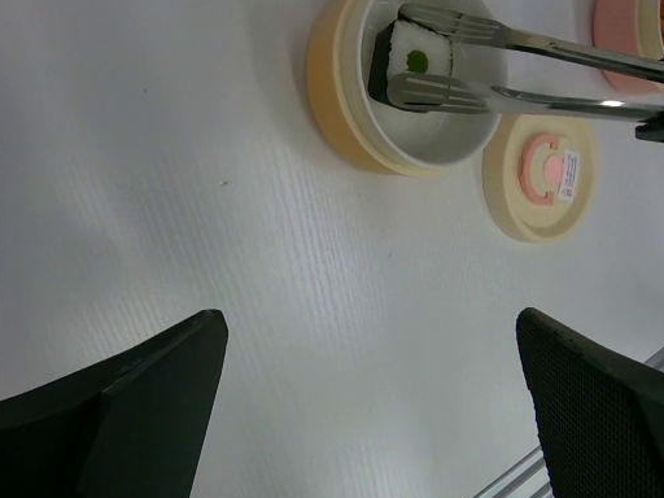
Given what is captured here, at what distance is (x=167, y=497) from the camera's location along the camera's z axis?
0.365 feet

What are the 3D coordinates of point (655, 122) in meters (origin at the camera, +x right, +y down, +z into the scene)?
(0.171, -0.067, 0.257)

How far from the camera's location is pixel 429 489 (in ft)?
1.244

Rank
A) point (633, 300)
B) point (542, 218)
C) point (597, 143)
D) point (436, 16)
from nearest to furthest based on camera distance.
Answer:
point (436, 16) < point (542, 218) < point (597, 143) < point (633, 300)

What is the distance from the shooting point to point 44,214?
0.238m

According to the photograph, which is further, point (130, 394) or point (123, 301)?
point (123, 301)

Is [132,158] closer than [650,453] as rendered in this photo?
No

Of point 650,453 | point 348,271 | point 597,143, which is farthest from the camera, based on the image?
point 597,143

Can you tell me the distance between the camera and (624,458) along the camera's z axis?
0.083 m

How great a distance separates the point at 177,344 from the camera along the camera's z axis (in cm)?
11.7

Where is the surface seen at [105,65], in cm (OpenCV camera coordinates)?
(-10.6, -8.6, 24.4)

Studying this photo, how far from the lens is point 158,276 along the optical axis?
0.871 ft

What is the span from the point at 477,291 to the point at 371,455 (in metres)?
0.144

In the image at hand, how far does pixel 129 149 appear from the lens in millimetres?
253

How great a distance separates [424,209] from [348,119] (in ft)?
0.356

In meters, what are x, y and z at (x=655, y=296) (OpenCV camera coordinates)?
(0.347, 0.051, 0.518)

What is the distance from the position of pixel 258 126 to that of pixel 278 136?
0.041ft

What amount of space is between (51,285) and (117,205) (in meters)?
0.048

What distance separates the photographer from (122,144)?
251mm

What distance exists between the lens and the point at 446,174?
0.355 meters

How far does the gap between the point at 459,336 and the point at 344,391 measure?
0.342 feet

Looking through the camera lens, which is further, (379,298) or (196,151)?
(379,298)

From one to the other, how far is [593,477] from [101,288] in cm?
22.8
